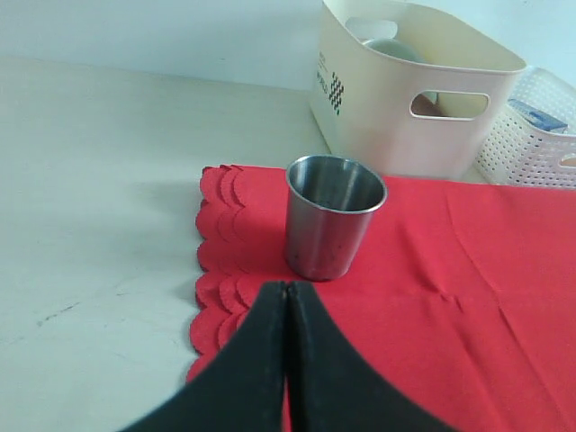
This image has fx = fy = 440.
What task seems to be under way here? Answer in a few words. Possibly picking up or placing a metal cup.
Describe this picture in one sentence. A shiny metal cup stands on a red cloth with a scalloped edge on a pale surface, with a cream bin and a white perforated basket behind it and a dark gripper in the foreground.
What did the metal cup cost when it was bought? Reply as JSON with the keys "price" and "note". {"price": null, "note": "The photo can't show what the cup cost."}
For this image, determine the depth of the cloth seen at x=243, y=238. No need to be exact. 378 millimetres
